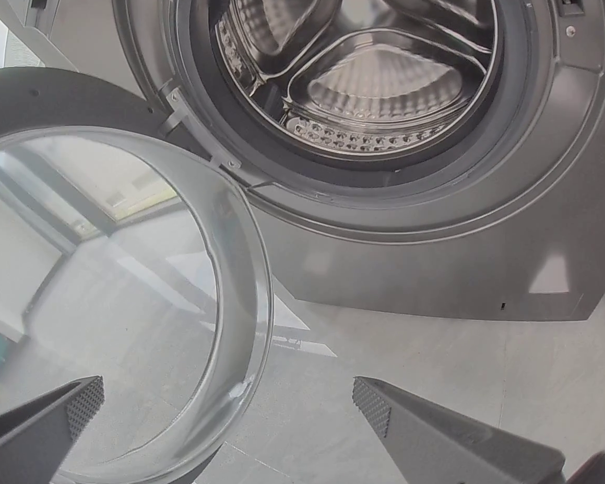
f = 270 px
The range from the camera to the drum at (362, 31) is 16 inches.
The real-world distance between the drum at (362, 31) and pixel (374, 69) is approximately 3 inches.
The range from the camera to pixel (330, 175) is 14 inches.
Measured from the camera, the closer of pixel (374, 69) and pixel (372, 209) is pixel (372, 209).
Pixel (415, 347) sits 19 inches from the camera.
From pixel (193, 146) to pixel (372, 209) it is 9 inches.
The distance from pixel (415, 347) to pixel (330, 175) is 14 inches.
